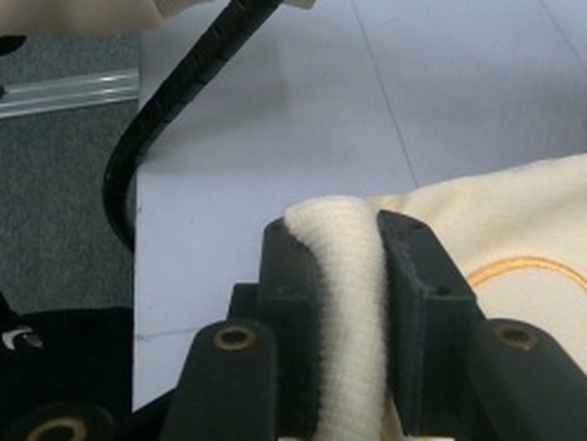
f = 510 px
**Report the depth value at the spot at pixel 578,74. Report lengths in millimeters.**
The depth is 230 millimeters.

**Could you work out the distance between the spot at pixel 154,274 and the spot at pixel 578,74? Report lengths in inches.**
About 8.0 inches apart.

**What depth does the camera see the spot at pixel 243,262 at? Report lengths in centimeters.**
Roughly 18.3 centimeters from the viewpoint.

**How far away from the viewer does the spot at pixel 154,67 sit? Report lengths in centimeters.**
About 23.4 centimeters from the camera.

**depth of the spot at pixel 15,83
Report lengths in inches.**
That's 45.5 inches.

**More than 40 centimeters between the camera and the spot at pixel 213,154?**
no

